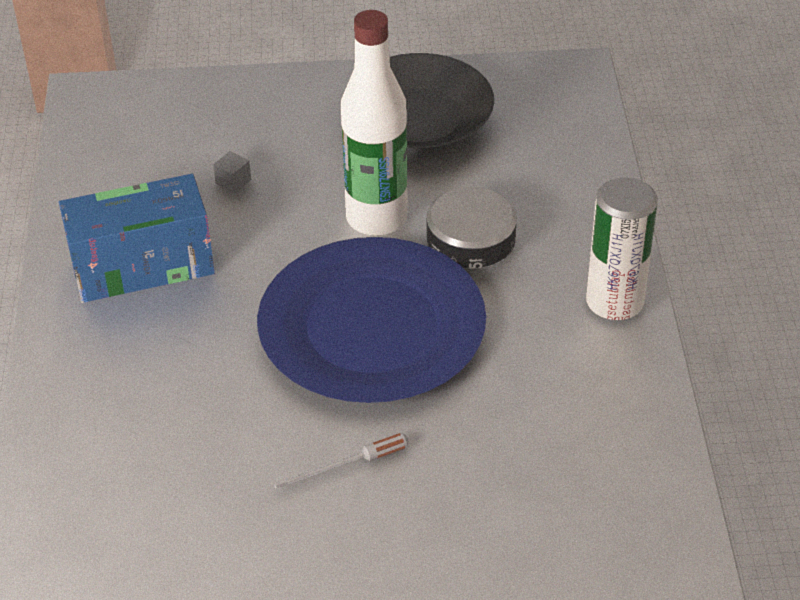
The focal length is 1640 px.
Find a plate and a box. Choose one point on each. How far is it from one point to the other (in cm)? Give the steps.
Plate: at (371, 319), depth ≈ 149.8 cm
Box: at (137, 237), depth ≈ 148.6 cm
Offset across the image ≈ 22.4 cm
Depth offset = 149.8 - 148.6 = 1.2 cm
Straight-line distance = √(offset across the image² + depth offset²) = √(22.4² + 1.2²) = 22.4 cm
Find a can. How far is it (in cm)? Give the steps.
Location: (472, 226)
Opposite edges: (427, 228), (515, 228)
Span in the image = 515 - 427 = 88 px
True span ≈ 8.2 cm
Distance = focal length × true span / span in the image = 1640 × 8.2 / 88 = 152.8 cm
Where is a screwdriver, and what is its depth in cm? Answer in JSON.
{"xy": [367, 453], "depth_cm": 137.9}
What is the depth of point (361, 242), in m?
1.55
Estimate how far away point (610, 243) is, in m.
1.43
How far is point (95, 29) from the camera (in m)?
2.82
